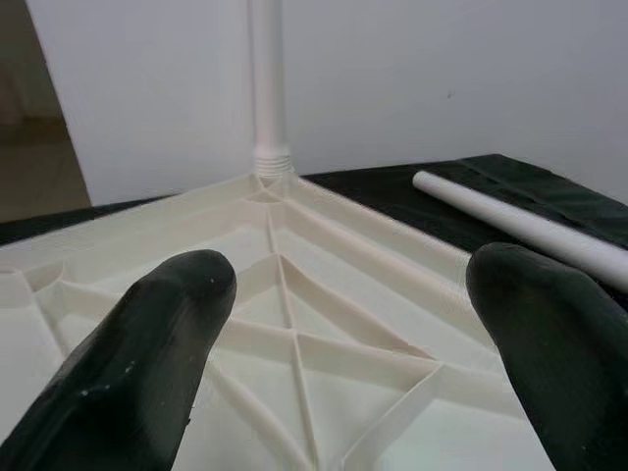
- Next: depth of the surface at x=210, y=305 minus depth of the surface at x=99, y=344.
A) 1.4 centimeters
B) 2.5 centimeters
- B
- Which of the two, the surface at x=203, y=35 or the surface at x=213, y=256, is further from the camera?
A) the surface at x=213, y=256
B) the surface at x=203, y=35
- B
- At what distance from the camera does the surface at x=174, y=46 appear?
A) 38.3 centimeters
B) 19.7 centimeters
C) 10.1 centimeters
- A
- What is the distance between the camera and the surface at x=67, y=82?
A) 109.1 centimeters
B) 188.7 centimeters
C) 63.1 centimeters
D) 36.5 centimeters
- D
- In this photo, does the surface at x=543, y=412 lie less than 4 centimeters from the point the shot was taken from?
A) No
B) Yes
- A
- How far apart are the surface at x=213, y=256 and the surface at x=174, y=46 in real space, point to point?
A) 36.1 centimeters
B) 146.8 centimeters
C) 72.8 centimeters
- A
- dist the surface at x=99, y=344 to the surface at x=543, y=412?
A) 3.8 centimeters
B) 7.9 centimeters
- B
